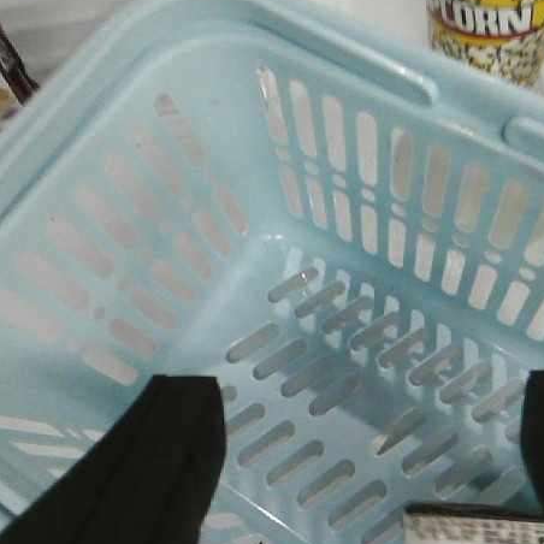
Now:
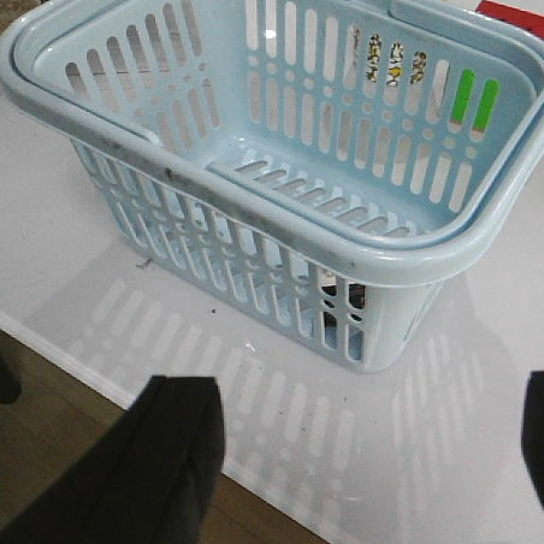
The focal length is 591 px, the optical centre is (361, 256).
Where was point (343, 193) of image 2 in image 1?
[426, 322]
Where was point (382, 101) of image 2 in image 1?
[485, 240]
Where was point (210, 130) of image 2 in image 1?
[234, 240]
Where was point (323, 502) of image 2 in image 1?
out of view
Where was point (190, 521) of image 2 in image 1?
on the gripper
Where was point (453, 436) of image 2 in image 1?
out of view
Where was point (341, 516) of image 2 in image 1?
out of view
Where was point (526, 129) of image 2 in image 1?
out of view
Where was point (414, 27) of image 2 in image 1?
out of view
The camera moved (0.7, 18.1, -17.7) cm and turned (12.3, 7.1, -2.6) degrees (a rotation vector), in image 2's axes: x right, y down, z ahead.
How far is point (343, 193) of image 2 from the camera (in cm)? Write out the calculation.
Match in image 1: (426, 322)
Lens distortion: small
Without the rotation = (426, 322) rotated by (-12.3, -7.1, 2.6) degrees = (347, 456)
Disparity in y = 456 − 193 = 263 px
Pixels from centre = 456 − 256 = 200 px
Depth = (focal length × move down − pixels from centre × move ahead) / disparity = (591 × 18.1 − 200 × (-17.7)) / 263 = (10697.1 − (-3540)) / 263 = 14237.1 / 263 = 54.1 cm
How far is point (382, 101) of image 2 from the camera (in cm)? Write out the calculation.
Match in image 1: (485, 240)
Lens distortion: small
Without the rotation = (485, 240) rotated by (-12.3, -7.1, 2.6) degrees = (409, 371)
Disparity in y = 371 − 101 = 270 px
Pixels from centre = 371 − 256 = 115 px
Depth = (focal length × move down − pixels from centre × move ahead) / disparity = (591 × 18.1 − 115 × (-17.7)) / 270 = (10697.1 − (-2035.5)) / 270 = 12732.6 / 270 = 47.2 cm
